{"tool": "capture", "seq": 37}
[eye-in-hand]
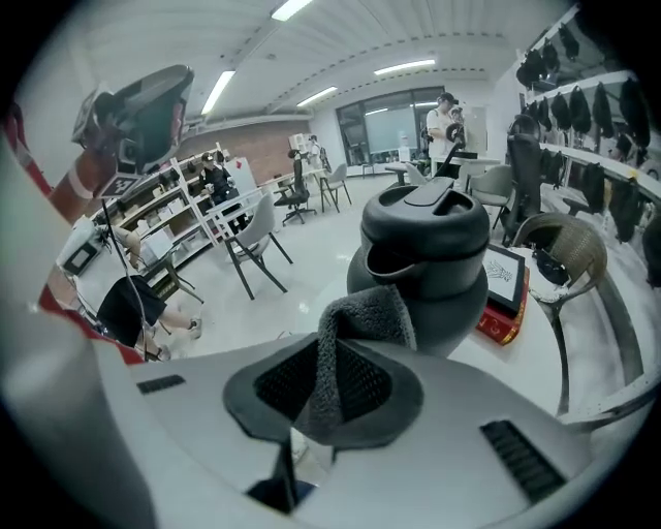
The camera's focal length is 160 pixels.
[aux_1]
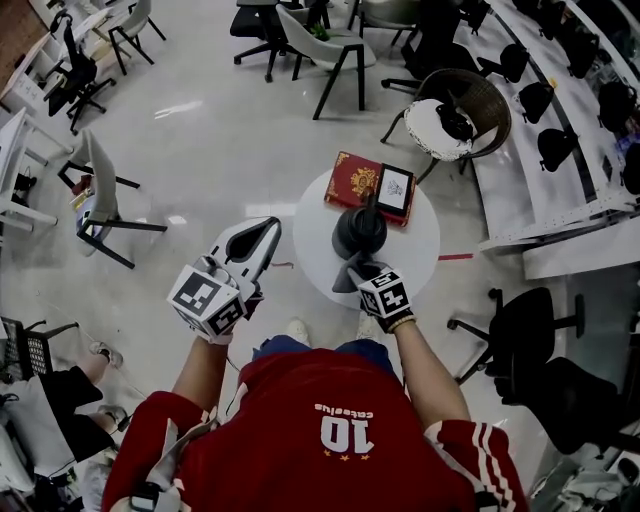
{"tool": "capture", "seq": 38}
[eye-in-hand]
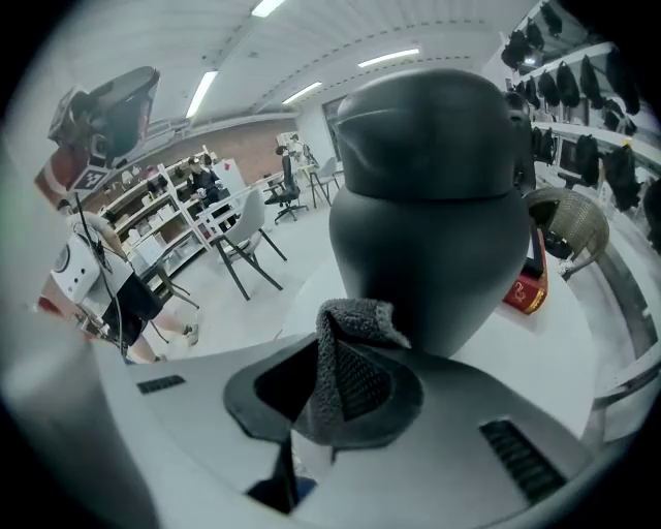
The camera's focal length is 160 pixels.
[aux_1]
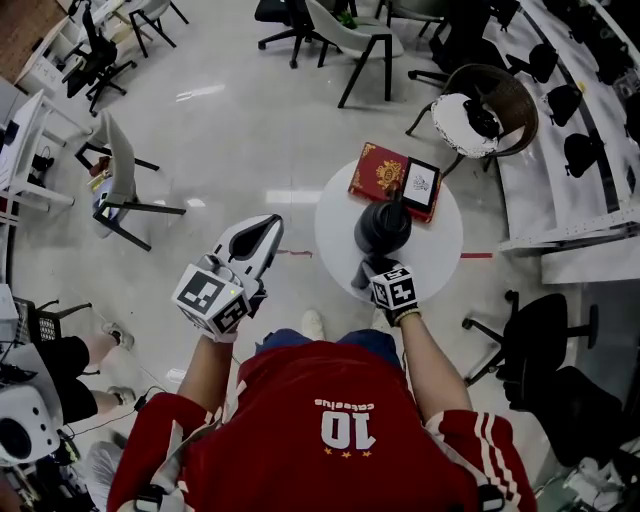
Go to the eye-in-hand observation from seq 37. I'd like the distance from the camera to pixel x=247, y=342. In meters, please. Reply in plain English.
About 1.03 metres.
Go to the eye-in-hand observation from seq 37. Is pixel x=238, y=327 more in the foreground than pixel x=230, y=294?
Yes.
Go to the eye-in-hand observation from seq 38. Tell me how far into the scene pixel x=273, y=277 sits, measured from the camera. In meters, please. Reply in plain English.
Roughly 1.51 metres.
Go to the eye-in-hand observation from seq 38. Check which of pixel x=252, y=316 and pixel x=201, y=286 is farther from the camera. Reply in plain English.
It would be pixel x=201, y=286.
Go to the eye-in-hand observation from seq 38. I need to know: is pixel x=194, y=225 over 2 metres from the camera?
Yes.
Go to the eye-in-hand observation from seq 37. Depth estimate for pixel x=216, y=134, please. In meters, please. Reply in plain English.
Around 2.76 metres.
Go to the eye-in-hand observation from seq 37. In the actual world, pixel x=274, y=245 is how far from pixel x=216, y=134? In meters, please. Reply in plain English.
It's about 3.59 metres.
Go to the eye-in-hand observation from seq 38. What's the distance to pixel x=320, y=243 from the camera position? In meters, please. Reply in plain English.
That's 1.77 metres.
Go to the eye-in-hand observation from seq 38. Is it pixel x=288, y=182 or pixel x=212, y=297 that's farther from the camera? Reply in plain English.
Pixel x=288, y=182, it's more distant.
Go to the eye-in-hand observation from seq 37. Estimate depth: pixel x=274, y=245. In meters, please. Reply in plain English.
I'd estimate 2.21 metres.
